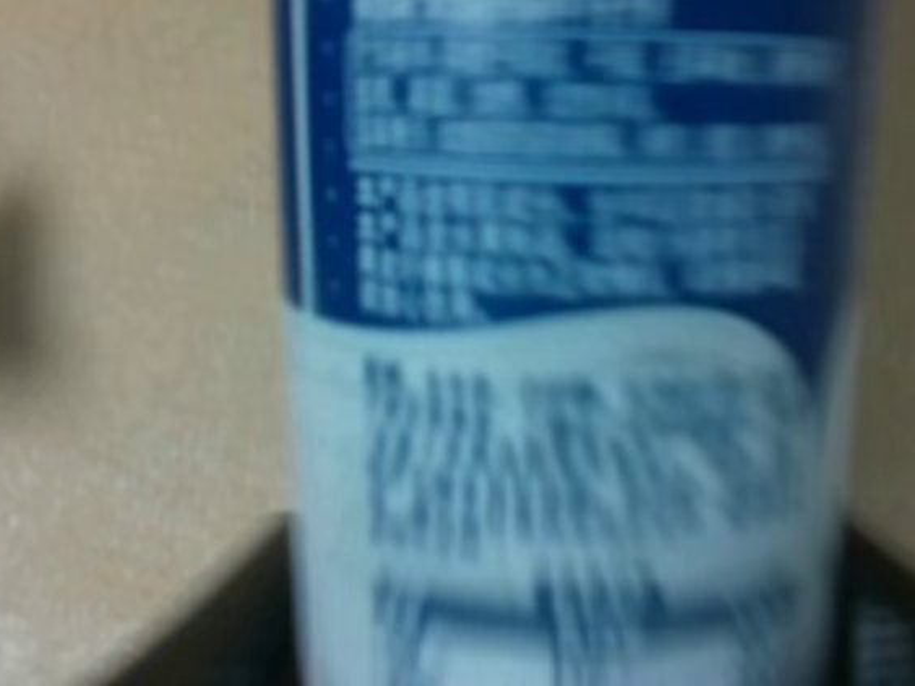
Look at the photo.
In the wrist camera view, aligning the jaws with the can takes a move of zero inches right and two inches up.
